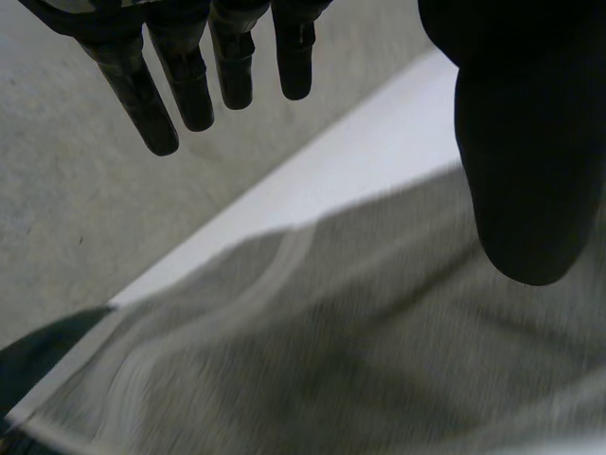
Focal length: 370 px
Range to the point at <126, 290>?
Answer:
23.2 in.
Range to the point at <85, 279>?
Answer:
22.3 in.
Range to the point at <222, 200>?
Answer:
26.4 in.
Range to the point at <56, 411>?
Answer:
8.8 in.
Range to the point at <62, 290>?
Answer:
21.7 in.
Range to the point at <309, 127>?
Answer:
29.5 in.
